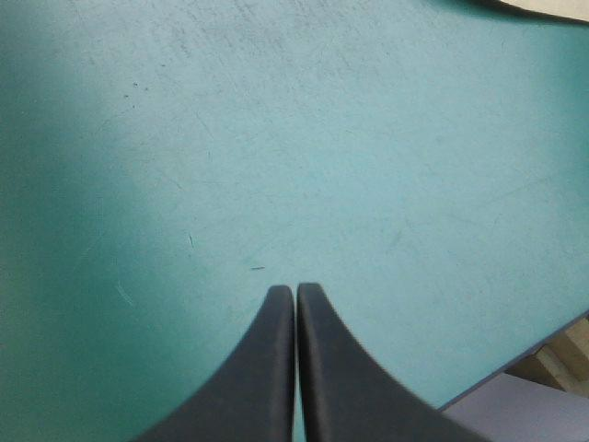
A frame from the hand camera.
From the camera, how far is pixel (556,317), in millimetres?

319 mm

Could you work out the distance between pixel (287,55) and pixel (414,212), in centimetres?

17.6 cm

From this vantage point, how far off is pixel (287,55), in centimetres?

40.1 cm

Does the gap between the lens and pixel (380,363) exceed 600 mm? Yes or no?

No

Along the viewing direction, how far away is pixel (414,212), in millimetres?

344 mm

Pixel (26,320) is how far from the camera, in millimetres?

287 mm

